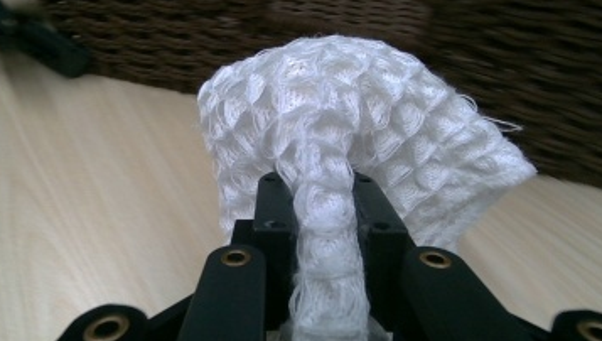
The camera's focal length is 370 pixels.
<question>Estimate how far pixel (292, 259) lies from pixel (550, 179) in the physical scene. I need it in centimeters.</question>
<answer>21.9cm</answer>
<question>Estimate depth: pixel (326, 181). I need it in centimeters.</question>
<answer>8.6cm</answer>
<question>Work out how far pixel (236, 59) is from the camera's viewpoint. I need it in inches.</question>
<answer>8.6in</answer>
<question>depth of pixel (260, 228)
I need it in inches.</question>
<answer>2.9in</answer>
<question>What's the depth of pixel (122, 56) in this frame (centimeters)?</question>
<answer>23.6cm</answer>
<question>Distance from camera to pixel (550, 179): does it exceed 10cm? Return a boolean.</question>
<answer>true</answer>
